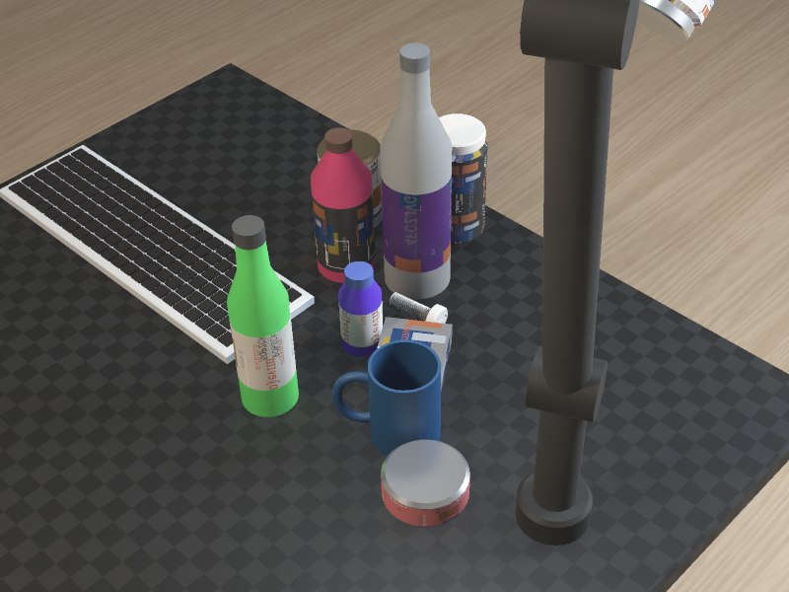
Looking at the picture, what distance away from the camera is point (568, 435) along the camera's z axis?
1072 mm

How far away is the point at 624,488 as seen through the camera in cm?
120.7

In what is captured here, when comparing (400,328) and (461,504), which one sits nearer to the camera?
(461,504)

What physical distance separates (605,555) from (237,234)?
0.45 metres

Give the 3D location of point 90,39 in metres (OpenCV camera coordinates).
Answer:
(-0.756, -0.636, 3.092)

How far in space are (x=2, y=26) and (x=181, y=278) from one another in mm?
1995

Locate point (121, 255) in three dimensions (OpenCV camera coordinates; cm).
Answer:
(-31.8, -4.8, 145.2)

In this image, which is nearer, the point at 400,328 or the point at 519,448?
the point at 519,448

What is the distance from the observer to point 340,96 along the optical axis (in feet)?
9.47

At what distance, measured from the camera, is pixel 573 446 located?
108.5cm

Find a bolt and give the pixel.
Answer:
(419, 309)

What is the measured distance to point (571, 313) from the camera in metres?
0.93

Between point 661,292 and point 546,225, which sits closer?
point 546,225

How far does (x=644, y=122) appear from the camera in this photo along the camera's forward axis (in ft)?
9.13

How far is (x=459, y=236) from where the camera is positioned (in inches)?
57.67

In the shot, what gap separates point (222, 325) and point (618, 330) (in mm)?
436

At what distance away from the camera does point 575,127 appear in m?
0.77

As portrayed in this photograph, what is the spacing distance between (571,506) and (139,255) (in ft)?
1.98
